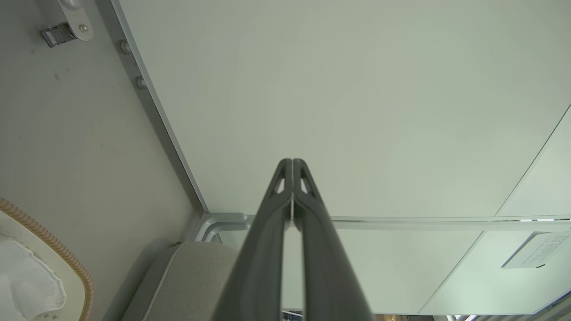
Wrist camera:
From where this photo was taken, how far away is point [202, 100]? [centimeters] 59.3 cm
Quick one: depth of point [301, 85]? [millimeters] 545 mm
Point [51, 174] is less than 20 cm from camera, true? no
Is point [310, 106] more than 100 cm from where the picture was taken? no
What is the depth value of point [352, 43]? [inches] 18.7 in
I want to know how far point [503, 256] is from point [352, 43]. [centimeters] 109.4 cm
